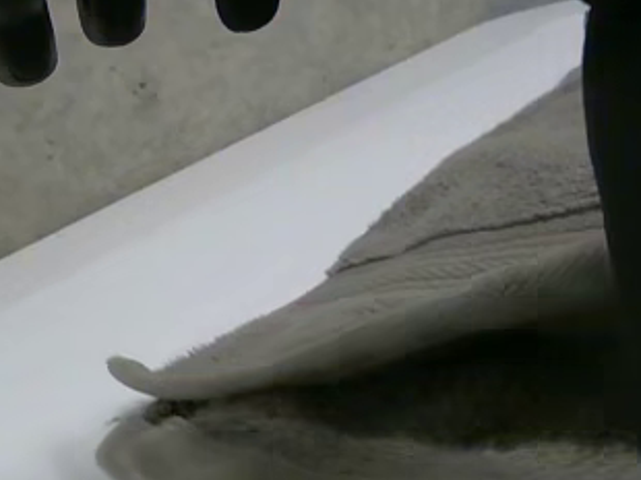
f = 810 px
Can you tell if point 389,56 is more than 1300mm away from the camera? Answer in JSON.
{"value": false}

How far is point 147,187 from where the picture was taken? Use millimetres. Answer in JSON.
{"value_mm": 711}

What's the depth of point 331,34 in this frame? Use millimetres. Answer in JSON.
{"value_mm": 828}

